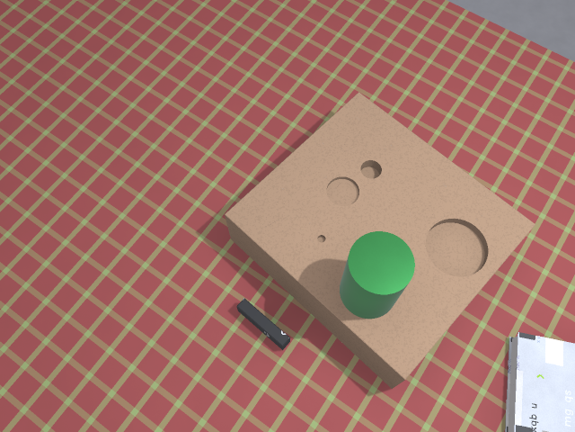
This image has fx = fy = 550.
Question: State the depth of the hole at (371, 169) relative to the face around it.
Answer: 1.2 cm

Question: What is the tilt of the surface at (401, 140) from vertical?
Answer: 90 deg

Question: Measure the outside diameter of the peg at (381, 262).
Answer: 4.6 cm

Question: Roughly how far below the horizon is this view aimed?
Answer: 66 deg

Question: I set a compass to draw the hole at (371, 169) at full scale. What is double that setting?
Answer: 1.9 cm

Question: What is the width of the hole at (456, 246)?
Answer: 5.2 cm

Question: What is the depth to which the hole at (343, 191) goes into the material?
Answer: 0.4 cm

